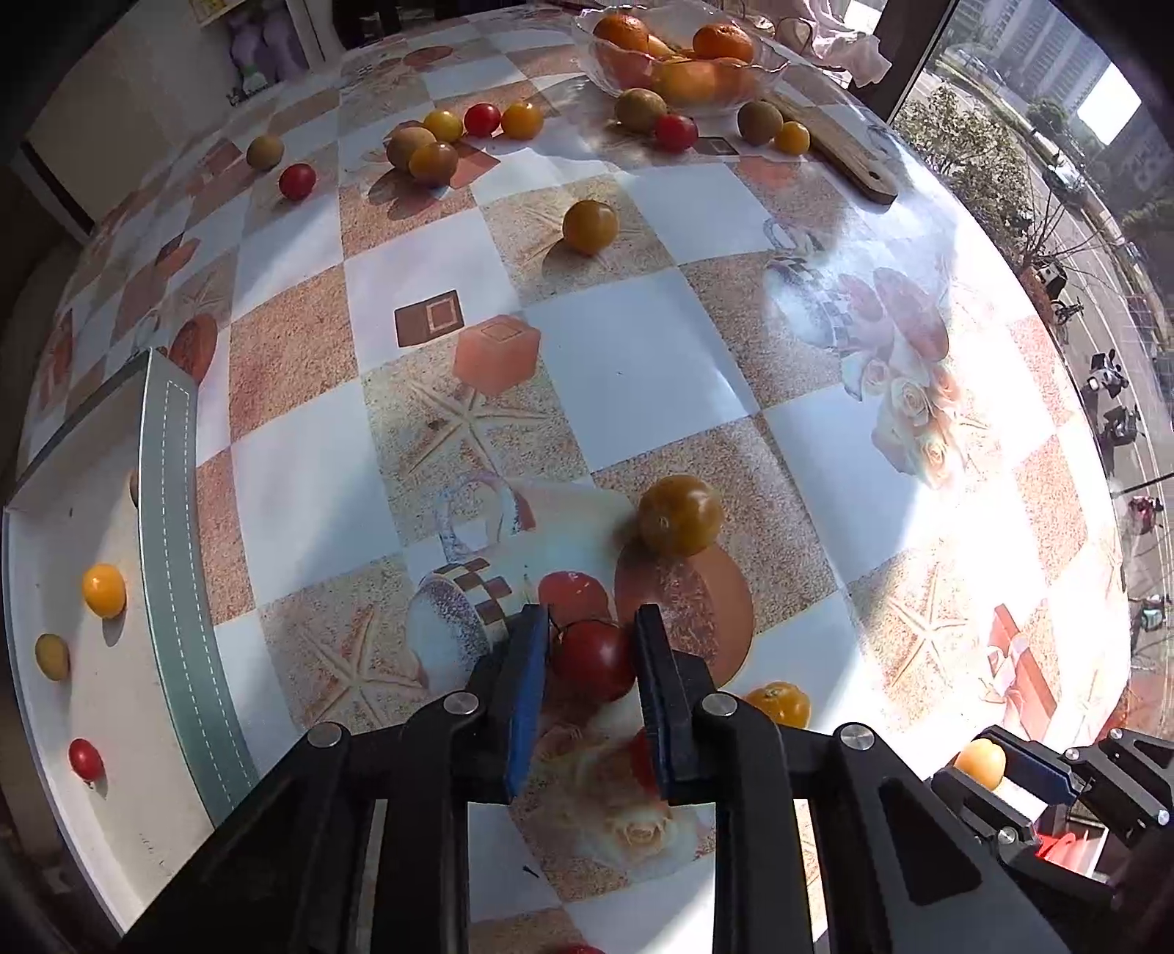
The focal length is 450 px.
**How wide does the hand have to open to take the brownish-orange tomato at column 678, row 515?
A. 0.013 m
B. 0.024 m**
B.

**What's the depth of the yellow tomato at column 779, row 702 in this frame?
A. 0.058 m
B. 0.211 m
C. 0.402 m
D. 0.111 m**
D.

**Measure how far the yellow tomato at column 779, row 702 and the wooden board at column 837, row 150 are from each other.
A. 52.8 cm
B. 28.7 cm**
B.

